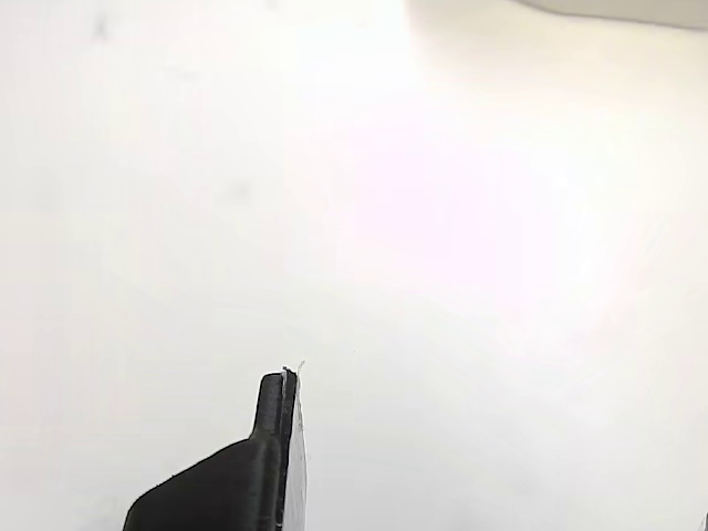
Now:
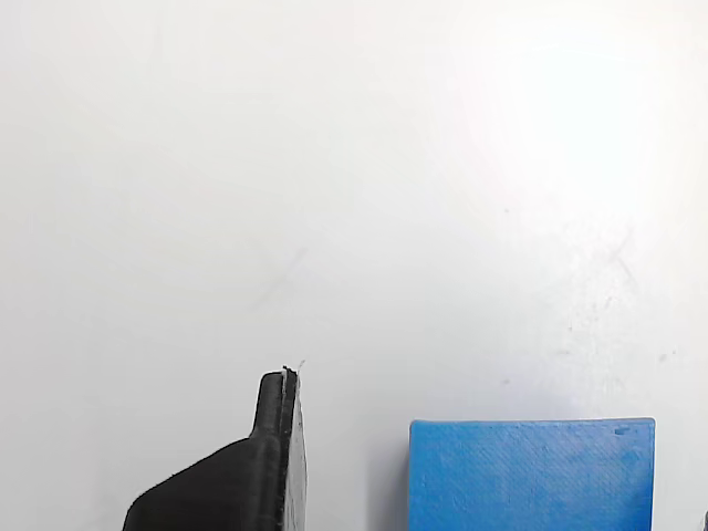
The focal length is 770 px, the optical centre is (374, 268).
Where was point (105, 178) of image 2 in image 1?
out of view
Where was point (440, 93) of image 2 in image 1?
[97, 335]
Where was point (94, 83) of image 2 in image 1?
out of view
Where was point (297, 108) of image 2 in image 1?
[11, 344]
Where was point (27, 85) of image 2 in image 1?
out of view
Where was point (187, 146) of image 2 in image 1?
out of view
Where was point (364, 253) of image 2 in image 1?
[42, 450]
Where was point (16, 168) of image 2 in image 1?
out of view
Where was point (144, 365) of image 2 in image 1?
out of view
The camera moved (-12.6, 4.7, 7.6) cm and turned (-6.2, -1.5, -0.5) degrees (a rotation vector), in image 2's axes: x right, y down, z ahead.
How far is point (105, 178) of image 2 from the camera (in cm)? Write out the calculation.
Same point in image 1: out of view, so can't triangulate
Depth ≈ 21.7 cm
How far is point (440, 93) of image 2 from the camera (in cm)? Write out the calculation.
Same point in image 1: (97, 335)
Lens distortion: too large to triangulate
Depth ≈ 22.2 cm
